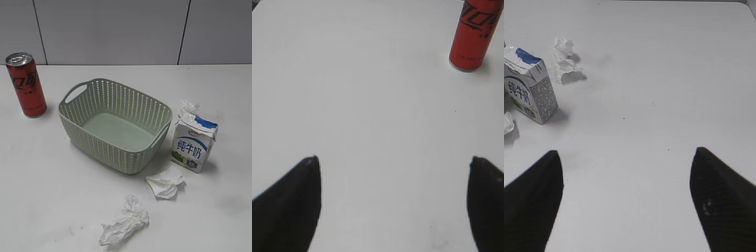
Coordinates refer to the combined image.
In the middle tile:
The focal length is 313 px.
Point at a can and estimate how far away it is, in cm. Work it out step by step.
Location: (480, 23)
Edge pixels: (459, 15), (494, 30)
Size in the image = sqrt((494 - 459)^2 + (30 - 15)^2) = 38 px
Physical size: about 5.5 cm
Depth = focal length * physical size / size in the image = 313 * 5.5 / 38 = 45.3 cm
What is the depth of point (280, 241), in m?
0.081
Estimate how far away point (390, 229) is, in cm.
34.6
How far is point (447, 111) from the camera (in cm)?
46.2
